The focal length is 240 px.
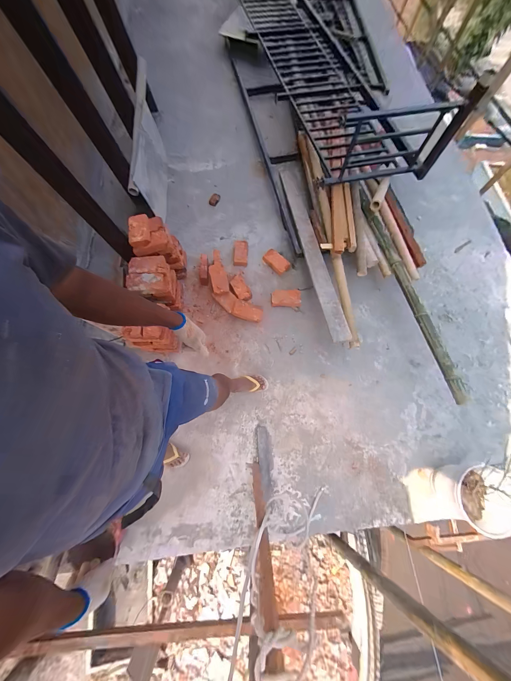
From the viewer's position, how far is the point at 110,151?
50.88 inches

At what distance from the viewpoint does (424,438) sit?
4.592ft

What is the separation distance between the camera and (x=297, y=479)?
1324 mm

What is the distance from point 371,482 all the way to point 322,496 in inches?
11.26

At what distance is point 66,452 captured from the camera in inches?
9.72

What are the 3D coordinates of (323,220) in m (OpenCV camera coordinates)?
(0.453, -0.801, 1.585)

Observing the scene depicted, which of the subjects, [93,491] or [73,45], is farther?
[73,45]

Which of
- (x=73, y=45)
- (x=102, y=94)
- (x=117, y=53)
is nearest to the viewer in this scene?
(x=73, y=45)

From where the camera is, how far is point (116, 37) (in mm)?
1592

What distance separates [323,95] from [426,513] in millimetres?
2901

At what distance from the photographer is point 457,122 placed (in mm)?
1403

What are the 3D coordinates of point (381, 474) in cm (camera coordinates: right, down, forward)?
(70.8, 75.1, 132.6)

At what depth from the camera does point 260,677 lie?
59.0 cm

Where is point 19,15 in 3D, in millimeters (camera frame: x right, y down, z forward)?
(-879, -1213, 882)

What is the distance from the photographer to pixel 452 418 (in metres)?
1.43

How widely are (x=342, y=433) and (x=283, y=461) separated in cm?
38.8

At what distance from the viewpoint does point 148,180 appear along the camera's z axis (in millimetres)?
1674

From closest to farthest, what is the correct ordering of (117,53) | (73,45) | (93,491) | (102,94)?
1. (93,491)
2. (73,45)
3. (102,94)
4. (117,53)

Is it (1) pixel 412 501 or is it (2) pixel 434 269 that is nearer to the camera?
(1) pixel 412 501

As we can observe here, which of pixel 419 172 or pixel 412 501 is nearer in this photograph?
pixel 412 501

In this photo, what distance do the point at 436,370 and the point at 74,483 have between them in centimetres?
184.1

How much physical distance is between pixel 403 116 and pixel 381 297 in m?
0.97

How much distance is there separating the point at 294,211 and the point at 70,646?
2452mm
